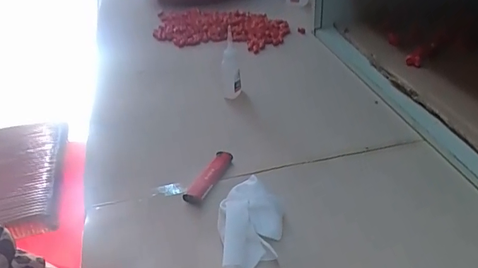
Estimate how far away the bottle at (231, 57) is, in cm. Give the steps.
Opposite edges: (228, 25), (235, 98)
True span ≈ 9.4 cm
Span in the image = √((235 − 228)² + (98 − 25)²) = 73 px
Focal length ≈ 420 px
Depth = focal length × true span ÷ span in the image = 420 × 9.4 ÷ 73 = 54.1 cm
